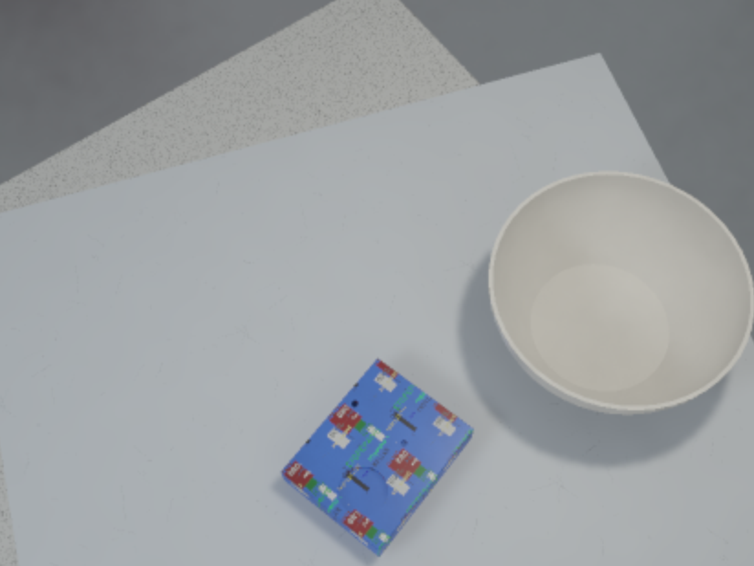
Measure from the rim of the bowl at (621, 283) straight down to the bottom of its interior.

69 mm

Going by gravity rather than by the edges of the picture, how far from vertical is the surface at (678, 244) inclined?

28°

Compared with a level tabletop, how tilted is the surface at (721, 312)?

65°

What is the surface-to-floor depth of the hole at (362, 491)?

3 mm

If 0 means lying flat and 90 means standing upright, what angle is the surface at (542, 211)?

72°

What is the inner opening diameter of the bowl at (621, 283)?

167 mm

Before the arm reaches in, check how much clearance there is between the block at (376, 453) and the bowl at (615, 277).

52 mm

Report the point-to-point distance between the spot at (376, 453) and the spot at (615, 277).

222 mm

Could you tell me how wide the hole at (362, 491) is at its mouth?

32 mm

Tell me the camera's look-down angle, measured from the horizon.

64°

